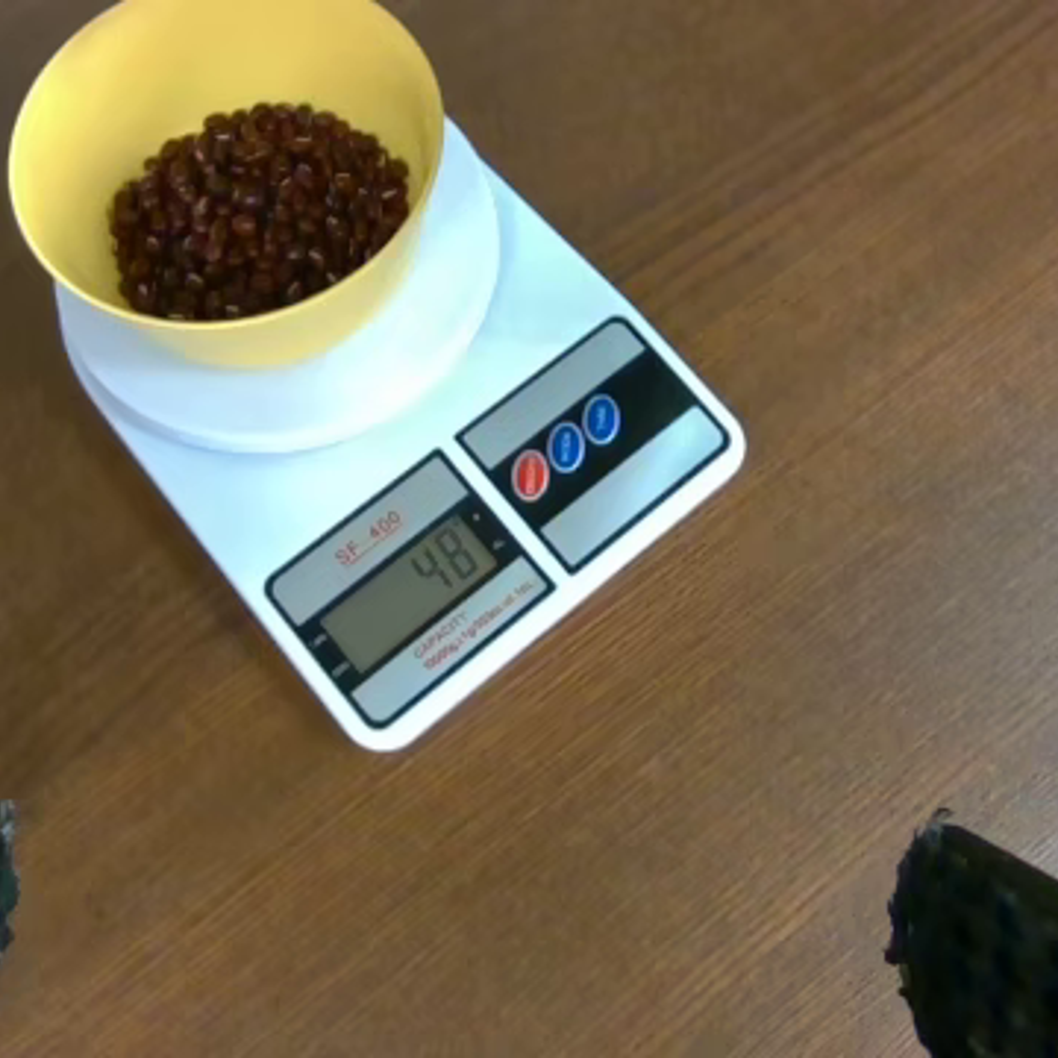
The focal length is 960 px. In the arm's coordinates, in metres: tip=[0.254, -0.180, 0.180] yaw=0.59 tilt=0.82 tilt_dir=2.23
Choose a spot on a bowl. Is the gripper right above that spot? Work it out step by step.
Bowl: pixel (177, 60)
Where the gripper would land: (507, 883)
Offset right in the image ≈ -0.098 m
Offset up in the image ≈ 0.234 m
Image right, in the arm's axes = (cos(yaw), sin(yaw)) = (cos(0.59), sin(0.59)) = (0.831, 0.556)
Image up, in the arm's axes = (-sin(yaw), cos(yaw)) = (-0.556, 0.831)
Move = offset right × image right + offset up × image up = -0.098 × (0.831, 0.556) + 0.234 × (-0.556, 0.831) = (-0.212, 0.140) m
Goal = tip + move = (0.254, -0.180) + (-0.212, 0.140) = (0.042, -0.040) m
Length of the move = √((-0.212)² + 0.140²) = 0.254 m
Lined up (within 0.02 m)? 0.254 ≥ 0.02, so no
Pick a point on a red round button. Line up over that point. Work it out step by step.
Red round button: pixel (530, 468)
Where the gripper would land: (507, 883)
Offset right in the image ≈ 0.008 m
Offset up in the image ≈ 0.120 m
Image right, in the arm's axes = (cos(yaw), sin(yaw)) = (cos(0.59), sin(0.59)) = (0.831, 0.556)
Image up, in the arm's axes = (-sin(yaw), cos(yaw)) = (-0.556, 0.831)
Move = offset right × image right + offset up × image up = 0.008 × (0.831, 0.556) + 0.120 × (-0.556, 0.831) = (-0.060, 0.104) m
Goal = tip + move = (0.254, -0.180) + (-0.060, 0.104) = (0.194, -0.076) m
Length of the move = √((-0.060)² + 0.104²) = 0.120 m
Lined up before moving (within 0.02 m)? 0.120 ≥ 0.02, so no
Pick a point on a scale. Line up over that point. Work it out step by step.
Scale: pixel (418, 483)
Where the gripper would land: (507, 883)
Offset right in the image ≈ -0.026 m
Offset up in the image ≈ 0.114 m
Image right, in the arm's axes = (cos(yaw), sin(yaw)) = (cos(0.59), sin(0.59)) = (0.831, 0.556)
Image up, in the arm's axes = (-sin(yaw), cos(yaw)) = (-0.556, 0.831)
Move = offset right × image right + offset up × image up = -0.026 × (0.831, 0.556) + 0.114 × (-0.556, 0.831) = (-0.085, 0.080) m
Goal = tip + move = (0.254, -0.180) + (-0.085, 0.080) = (0.169, -0.100) m
Length of the move = √((-0.085)² + 0.080²) = 0.117 m
Lined up before moving (within 0.02 m)? 0.117 ≥ 0.02, so no
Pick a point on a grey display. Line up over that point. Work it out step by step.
Grey display: pixel (439, 571)
Where the gripper would land: (507, 883)
Offset right in the image ≈ -0.020 m
Offset up in the image ≈ 0.088 m
Image right, in the arm's axes = (cos(yaw), sin(yaw)) = (cos(0.59), sin(0.59)) = (0.831, 0.556)
Image up, in the arm's axes = (-sin(yaw), cos(yaw)) = (-0.556, 0.831)
Move = offset right × image right + offset up × image up = -0.020 × (0.831, 0.556) + 0.088 × (-0.556, 0.831) = (-0.066, 0.062) m
Goal = tip + move = (0.254, -0.180) + (-0.066, 0.062) = (0.188, -0.118) m
Length of the move = √((-0.066)² + 0.062²) = 0.091 m
Lined up before moving (within 0.02 m)? 0.091 ≥ 0.02, so no
